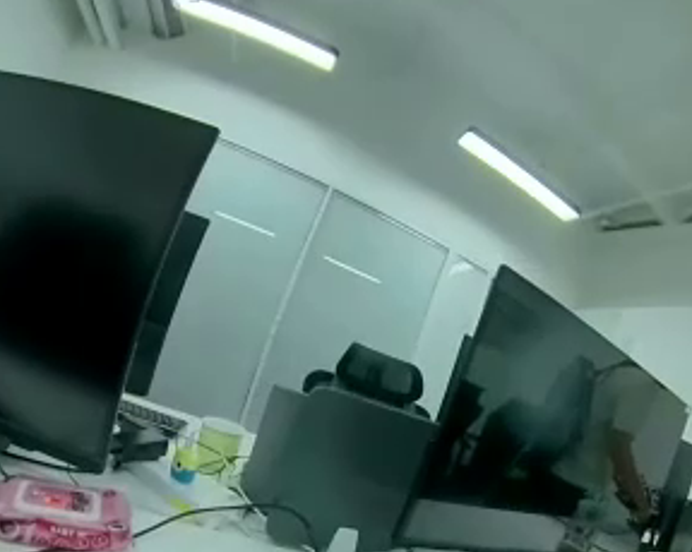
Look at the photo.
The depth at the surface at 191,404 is 2.50 m.
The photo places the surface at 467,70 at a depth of 2.84 m.
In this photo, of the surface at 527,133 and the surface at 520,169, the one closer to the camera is the surface at 520,169.
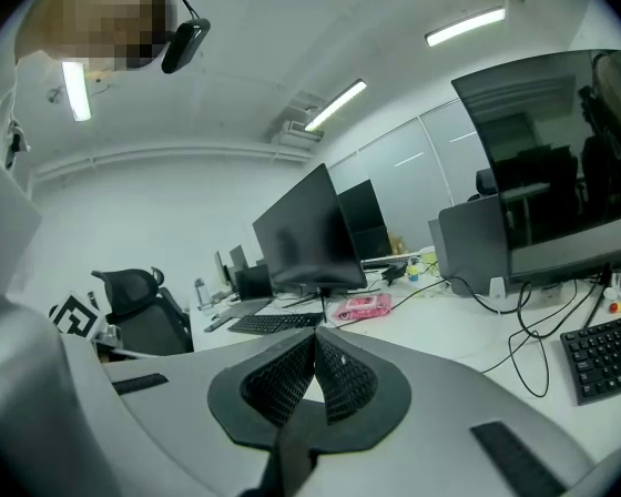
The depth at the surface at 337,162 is 3.06 m.
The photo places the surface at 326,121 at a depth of 2.95 m.
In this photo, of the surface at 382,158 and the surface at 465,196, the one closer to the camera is the surface at 465,196.
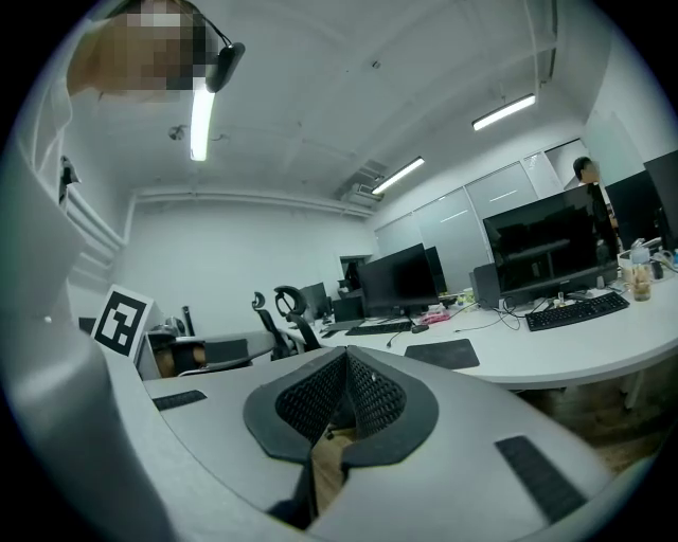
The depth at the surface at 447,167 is 2.53 m.
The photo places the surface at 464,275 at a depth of 2.60 m.
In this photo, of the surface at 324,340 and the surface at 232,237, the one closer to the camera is the surface at 324,340.
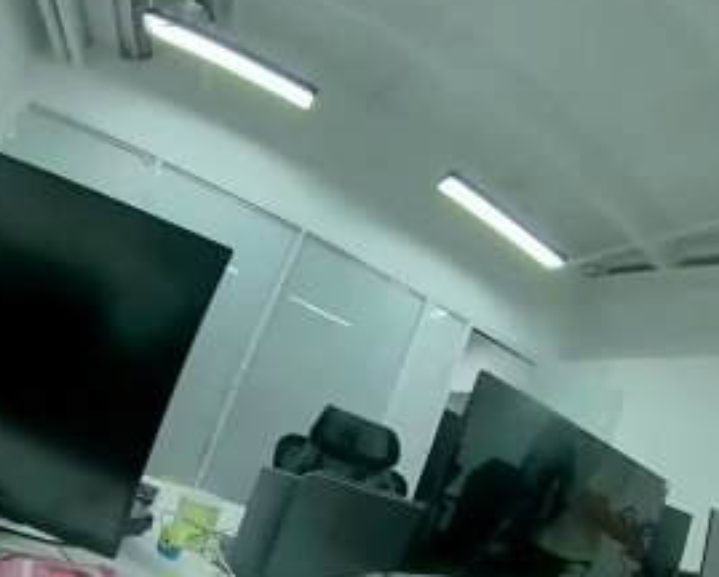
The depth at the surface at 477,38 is 2.47 m.
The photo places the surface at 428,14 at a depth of 2.45 m.
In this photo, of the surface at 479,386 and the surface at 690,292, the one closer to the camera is the surface at 479,386.
